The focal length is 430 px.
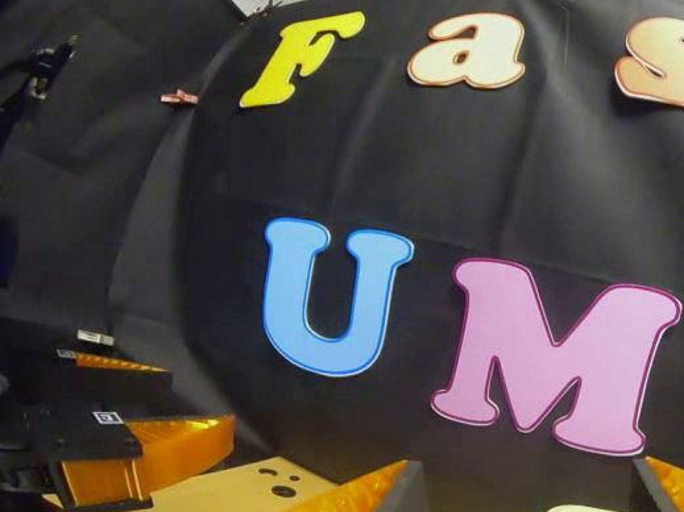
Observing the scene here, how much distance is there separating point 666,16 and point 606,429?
2.882ft

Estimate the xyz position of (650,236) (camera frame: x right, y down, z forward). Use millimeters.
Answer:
(423, -40, 474)

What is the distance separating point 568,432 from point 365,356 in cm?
36.2

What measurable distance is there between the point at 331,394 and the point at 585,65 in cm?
82.3

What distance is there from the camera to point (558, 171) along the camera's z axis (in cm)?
56.8

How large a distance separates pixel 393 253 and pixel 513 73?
422 mm

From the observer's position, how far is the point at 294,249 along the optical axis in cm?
79.8

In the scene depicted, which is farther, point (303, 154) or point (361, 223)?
point (303, 154)

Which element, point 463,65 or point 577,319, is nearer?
point 577,319

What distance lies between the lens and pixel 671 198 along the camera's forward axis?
46.3 cm

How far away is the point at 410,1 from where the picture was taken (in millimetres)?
807

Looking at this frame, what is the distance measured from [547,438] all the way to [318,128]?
2.503ft

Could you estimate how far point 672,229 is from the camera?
45.5cm

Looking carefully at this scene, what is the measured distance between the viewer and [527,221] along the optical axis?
584mm

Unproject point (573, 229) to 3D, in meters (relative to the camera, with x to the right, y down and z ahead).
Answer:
(0.330, -0.048, 0.540)

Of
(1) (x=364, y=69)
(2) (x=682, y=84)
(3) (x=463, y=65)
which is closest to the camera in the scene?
(2) (x=682, y=84)

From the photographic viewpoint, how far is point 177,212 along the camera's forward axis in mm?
1027

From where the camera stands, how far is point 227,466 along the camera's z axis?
0.875 metres

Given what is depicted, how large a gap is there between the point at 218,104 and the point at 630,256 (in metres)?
1.058

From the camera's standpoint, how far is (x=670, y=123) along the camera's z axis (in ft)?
1.570

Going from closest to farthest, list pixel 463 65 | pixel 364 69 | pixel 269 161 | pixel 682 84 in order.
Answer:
pixel 682 84 < pixel 463 65 < pixel 364 69 < pixel 269 161

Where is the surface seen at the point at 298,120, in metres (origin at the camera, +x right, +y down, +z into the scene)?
(-0.115, -0.319, 0.862)

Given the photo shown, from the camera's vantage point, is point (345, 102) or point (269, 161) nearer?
point (345, 102)
